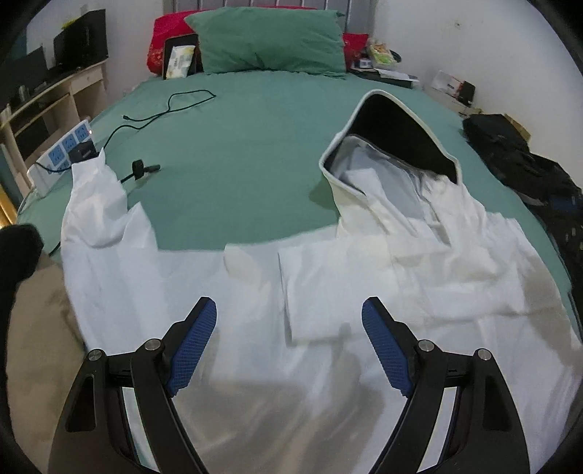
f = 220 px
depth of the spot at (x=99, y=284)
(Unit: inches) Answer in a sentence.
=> The spot at (x=99, y=284) sits 5.8 inches from the camera.
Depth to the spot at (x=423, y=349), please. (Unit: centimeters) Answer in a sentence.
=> The spot at (x=423, y=349) sits 6.6 centimeters from the camera.
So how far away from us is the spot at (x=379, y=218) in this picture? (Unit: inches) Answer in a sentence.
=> The distance from the camera to the spot at (x=379, y=218) is 8.1 inches.
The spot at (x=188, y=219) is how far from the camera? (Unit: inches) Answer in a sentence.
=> The spot at (x=188, y=219) appears at a camera distance of 8.4 inches.
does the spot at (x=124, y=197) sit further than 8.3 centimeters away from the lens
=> yes
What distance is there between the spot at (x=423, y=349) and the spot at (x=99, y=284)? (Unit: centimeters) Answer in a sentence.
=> The distance from the spot at (x=423, y=349) to the spot at (x=99, y=284) is 23.5 centimeters.
